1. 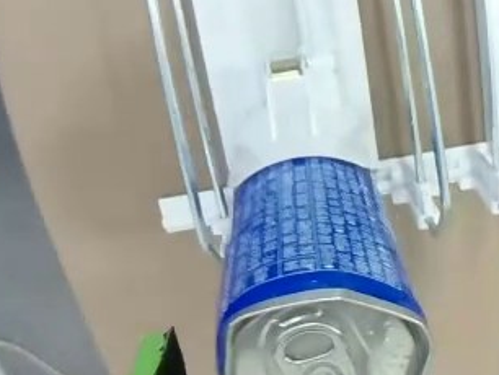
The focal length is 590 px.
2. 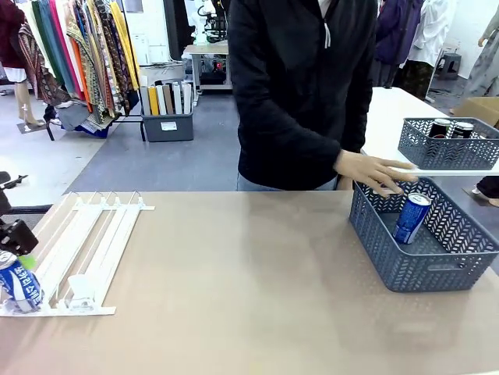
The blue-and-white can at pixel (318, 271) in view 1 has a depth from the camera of 12.8 cm.
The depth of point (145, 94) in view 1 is 25.2 cm.
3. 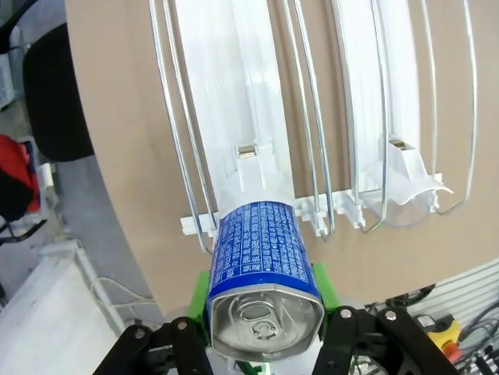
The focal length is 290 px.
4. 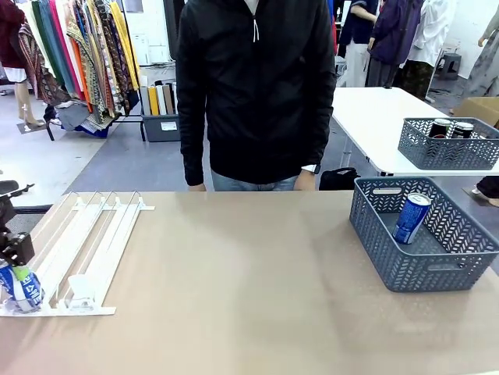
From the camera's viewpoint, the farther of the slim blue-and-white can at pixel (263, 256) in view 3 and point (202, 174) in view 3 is point (202, 174) in view 3.
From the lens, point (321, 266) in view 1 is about 13.0 cm away.
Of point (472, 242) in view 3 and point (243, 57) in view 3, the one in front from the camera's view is point (243, 57) in view 3.
